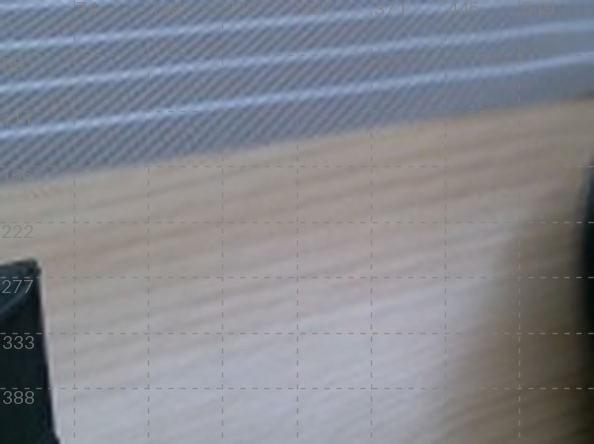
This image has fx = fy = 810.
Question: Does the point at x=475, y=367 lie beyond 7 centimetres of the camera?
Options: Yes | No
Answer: Yes

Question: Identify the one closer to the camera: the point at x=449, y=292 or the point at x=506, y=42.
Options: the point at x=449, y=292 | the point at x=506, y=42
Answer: the point at x=449, y=292

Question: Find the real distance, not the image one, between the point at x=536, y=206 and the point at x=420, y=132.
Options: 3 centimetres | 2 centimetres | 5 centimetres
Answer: 3 centimetres

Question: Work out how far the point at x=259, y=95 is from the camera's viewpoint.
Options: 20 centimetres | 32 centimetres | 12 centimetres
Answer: 20 centimetres

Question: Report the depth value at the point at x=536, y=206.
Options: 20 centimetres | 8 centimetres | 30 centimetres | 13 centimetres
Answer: 20 centimetres

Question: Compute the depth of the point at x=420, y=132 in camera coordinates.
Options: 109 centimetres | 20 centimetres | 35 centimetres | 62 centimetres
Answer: 20 centimetres

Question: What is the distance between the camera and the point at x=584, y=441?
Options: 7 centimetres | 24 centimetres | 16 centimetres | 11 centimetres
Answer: 16 centimetres

